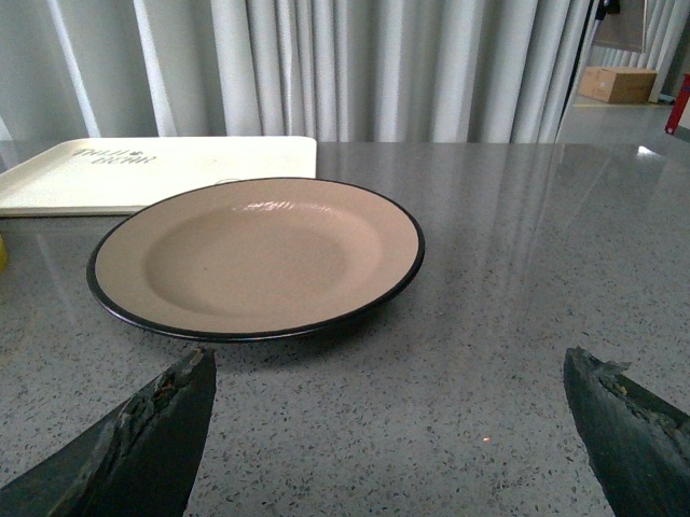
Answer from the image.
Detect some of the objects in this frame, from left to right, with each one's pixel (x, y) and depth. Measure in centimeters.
1. white rectangular tray: [102, 176], 55.4 cm
2. beige plate: [268, 257], 34.0 cm
3. white curtain: [325, 70], 65.5 cm

